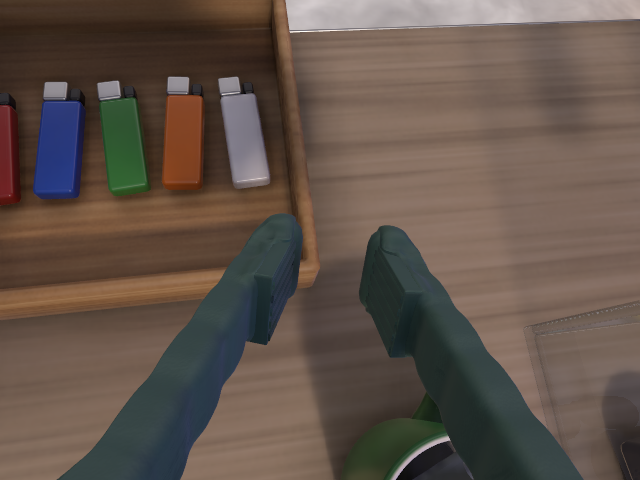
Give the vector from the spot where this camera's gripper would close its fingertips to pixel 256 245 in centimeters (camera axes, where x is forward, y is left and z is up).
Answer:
(-2.1, 2.5, 0.6)

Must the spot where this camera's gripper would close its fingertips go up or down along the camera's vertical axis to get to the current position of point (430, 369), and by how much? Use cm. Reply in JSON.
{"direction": "down", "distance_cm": 2.8}

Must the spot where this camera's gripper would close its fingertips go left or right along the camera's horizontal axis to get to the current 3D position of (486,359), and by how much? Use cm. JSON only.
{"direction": "right", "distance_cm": 3.7}

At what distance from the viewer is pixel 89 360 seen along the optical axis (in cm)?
26.9

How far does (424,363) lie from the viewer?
13.2cm

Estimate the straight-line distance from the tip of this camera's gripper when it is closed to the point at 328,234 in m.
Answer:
0.130

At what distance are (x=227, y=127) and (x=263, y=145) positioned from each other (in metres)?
0.026

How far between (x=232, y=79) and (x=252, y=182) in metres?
0.075

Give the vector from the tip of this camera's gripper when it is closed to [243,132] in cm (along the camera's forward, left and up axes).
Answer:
(12.3, 5.3, 7.7)

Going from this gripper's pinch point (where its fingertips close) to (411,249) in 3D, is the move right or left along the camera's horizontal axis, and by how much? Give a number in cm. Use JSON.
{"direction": "right", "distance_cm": 2.7}

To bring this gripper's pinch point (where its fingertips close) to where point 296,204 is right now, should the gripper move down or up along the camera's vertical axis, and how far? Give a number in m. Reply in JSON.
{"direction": "up", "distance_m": 0.028}

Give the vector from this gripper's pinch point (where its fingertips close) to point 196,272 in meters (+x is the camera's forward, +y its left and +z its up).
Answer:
(0.069, 0.069, -0.010)

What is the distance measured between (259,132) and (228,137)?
0.020 m

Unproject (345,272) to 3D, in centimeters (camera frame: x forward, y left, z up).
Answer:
(30.0, -1.6, -2.1)

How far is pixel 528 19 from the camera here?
1.244ft

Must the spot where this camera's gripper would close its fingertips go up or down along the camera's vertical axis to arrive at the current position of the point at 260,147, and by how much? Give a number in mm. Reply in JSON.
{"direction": "up", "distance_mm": 67}

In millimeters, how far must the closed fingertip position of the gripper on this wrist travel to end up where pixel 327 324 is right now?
121

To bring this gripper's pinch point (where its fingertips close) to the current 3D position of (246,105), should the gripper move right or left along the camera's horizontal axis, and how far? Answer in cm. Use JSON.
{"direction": "left", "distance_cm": 5.2}

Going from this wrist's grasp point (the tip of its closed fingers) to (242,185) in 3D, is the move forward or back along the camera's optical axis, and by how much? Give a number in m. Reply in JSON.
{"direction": "forward", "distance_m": 0.118}

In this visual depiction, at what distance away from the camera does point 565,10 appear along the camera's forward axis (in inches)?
15.19
